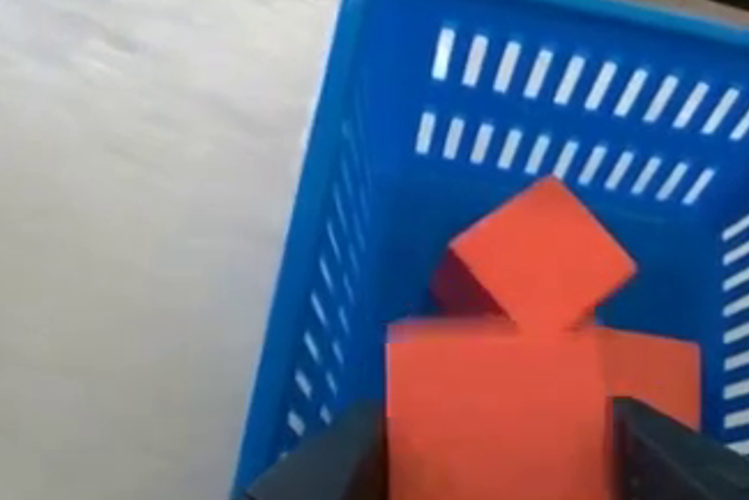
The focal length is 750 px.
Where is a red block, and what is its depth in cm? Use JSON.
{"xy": [496, 388], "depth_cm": 9.6}
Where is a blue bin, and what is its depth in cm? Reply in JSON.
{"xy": [505, 81], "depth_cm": 16.8}
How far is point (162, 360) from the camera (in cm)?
16.9
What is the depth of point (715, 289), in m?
0.20
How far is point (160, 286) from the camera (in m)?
0.17
